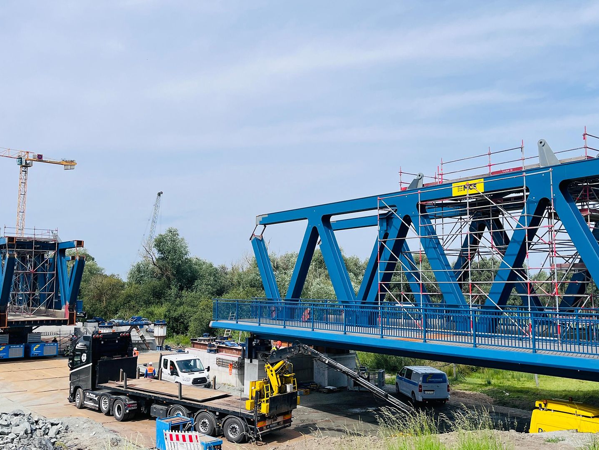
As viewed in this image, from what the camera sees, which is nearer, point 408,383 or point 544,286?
point 408,383

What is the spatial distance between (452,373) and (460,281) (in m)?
14.1

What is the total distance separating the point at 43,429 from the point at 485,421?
12.7m

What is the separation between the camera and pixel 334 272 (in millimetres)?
20898

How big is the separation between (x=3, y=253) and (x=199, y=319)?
1460 cm

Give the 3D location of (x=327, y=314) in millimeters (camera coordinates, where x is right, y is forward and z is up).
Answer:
(961, 19025, -3050)

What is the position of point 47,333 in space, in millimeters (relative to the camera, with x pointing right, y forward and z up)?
(-21524, 47772, -9304)

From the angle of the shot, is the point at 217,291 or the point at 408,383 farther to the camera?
the point at 217,291

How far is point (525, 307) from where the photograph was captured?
15784mm

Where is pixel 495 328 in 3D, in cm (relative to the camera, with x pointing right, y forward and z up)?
(513, 1455, -272)

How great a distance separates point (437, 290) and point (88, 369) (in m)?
23.8

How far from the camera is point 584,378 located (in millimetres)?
12511

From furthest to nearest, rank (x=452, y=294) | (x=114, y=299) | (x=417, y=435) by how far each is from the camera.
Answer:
(x=114, y=299) > (x=452, y=294) > (x=417, y=435)

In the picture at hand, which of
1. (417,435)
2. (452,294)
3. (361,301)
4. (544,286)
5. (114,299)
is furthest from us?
(114,299)

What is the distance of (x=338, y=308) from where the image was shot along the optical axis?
61.3ft

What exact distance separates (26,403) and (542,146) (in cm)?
1976

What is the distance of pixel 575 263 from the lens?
16.1m

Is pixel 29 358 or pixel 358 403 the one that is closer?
pixel 358 403

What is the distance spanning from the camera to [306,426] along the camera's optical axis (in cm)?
1829

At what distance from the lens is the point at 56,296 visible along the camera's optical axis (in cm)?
3539

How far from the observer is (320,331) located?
1892 centimetres

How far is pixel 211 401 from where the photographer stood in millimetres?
16862

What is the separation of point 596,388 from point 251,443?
16.5 m
